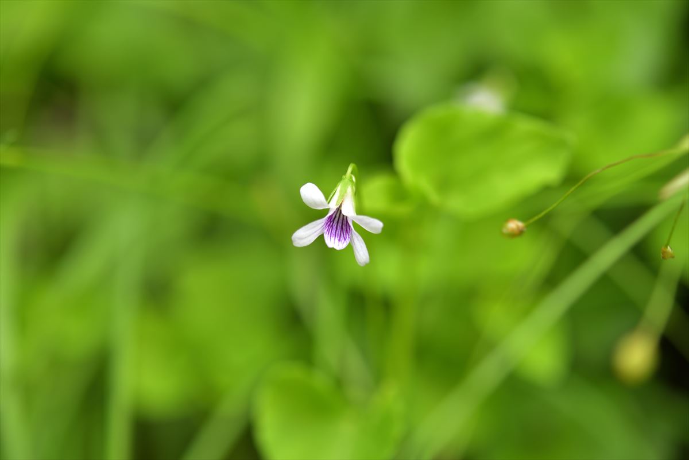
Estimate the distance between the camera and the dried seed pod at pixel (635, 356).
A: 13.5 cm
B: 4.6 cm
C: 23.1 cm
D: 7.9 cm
A
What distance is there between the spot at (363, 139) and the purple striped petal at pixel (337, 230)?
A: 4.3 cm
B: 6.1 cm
B
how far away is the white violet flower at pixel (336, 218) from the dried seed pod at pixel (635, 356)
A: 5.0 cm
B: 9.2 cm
A
